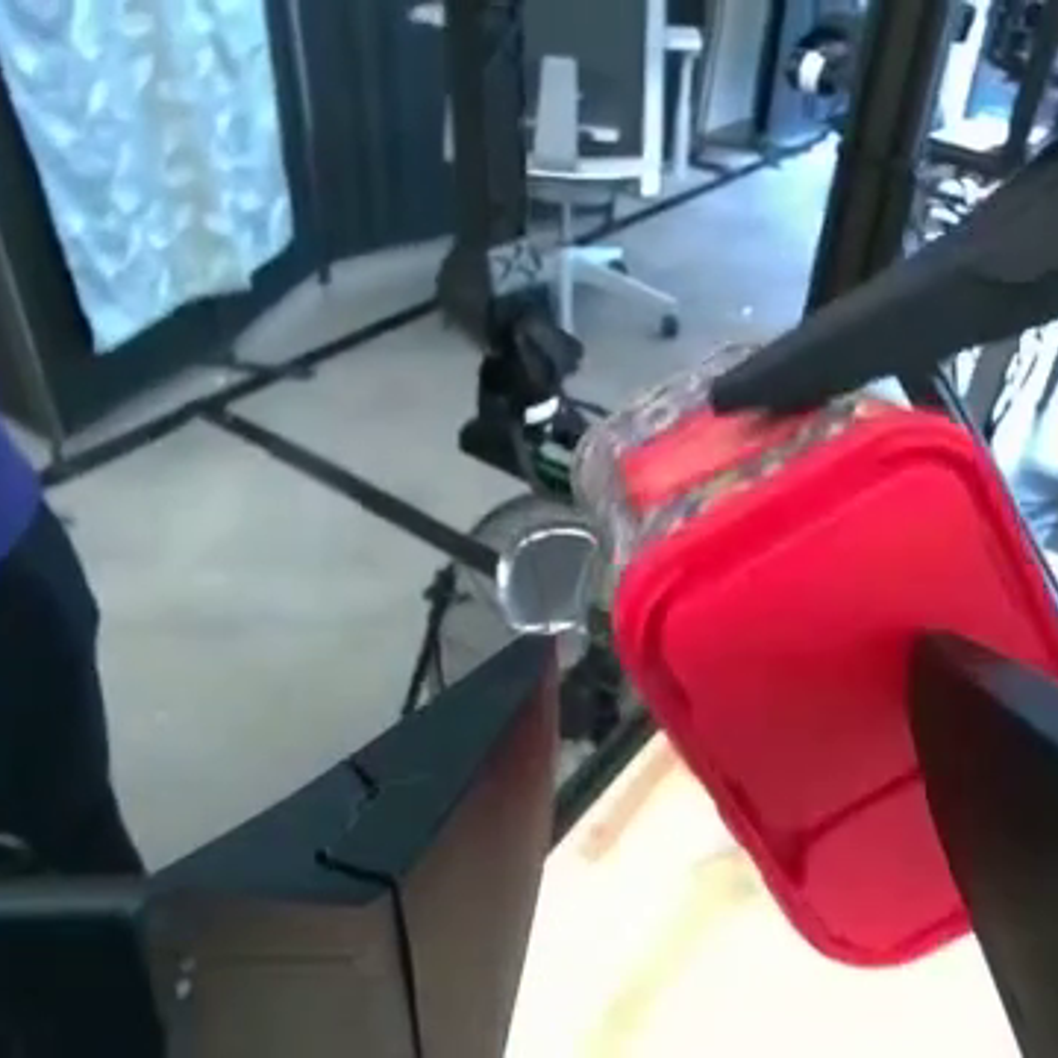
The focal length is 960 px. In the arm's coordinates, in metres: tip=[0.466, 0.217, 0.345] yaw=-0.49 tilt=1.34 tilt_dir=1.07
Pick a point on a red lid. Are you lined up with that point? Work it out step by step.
Red lid: pixel (865, 553)
Where the gripper would land if it went straight down: (754, 685)
Offset right in the picture: about 0.011 m
Offset up in the picture: about 0.006 m
Picture right, in the arm's axes = (cos(yaw), sin(yaw)) = (cos(-0.49), sin(-0.49)) = (0.882, -0.471)
Picture up, in the arm's axes = (-sin(yaw), cos(yaw)) = (0.471, 0.882)
Move = offset right * picture right + offset up * picture up = 0.011 * (0.882, -0.471) + 0.006 * (0.471, 0.882) = (0.013, 0.000) m
Goal = tip + move = (0.466, 0.217) + (0.013, 0.000) = (0.479, 0.217) m
Length of the move = sqrt(0.013^2 + 0.000^2) = 0.013 m
Lined up (within 0.02 m)? 0.013 < 0.02, so yes
